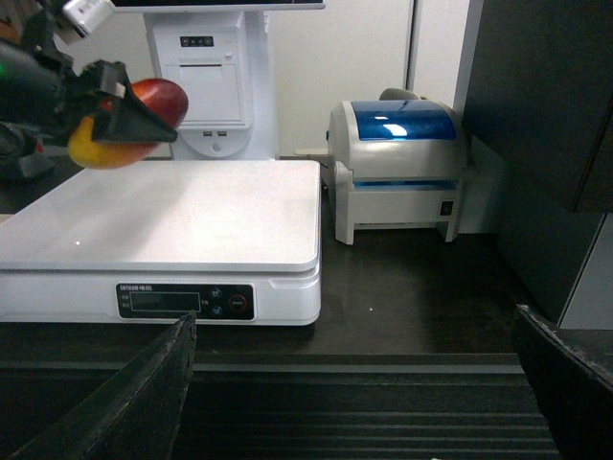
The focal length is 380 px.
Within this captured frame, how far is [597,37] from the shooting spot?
256mm

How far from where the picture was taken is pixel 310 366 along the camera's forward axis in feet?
1.25

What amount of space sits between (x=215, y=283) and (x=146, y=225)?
0.12m

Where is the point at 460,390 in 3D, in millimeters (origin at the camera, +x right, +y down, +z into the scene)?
(147, 153, 392)

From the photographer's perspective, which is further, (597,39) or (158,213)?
(158,213)

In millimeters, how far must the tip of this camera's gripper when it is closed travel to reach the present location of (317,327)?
319

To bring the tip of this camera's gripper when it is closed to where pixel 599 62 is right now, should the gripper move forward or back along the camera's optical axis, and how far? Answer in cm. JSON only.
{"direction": "forward", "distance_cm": 15.2}

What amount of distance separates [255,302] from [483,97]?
342mm

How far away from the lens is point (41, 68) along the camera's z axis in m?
0.26

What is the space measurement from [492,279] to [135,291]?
406 millimetres

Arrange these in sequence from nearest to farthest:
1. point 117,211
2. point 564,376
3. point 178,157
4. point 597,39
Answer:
point 564,376, point 597,39, point 117,211, point 178,157

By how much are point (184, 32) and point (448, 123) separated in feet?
1.25

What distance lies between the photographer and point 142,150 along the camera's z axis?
1.071ft

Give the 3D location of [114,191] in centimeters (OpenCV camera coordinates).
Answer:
(-26.1, -6.2, 50.4)

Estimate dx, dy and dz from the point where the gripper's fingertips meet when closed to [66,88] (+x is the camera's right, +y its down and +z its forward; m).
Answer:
(-0.183, -0.128, 0.170)

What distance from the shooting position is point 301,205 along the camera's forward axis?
46.3cm

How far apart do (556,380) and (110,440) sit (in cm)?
8.7

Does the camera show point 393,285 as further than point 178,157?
No

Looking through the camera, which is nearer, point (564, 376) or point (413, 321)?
point (564, 376)

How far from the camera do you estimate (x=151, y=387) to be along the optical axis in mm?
76

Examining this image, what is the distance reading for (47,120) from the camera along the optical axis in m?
0.27

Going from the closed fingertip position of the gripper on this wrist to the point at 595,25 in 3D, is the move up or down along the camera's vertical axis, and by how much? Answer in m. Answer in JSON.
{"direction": "up", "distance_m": 0.164}

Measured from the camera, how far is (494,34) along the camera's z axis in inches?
15.87

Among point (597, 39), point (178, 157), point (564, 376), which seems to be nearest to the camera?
point (564, 376)

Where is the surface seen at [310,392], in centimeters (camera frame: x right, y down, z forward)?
(-0.4, 15.6, 39.3)

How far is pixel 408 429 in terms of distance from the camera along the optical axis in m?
0.41

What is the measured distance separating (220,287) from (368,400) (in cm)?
18.9
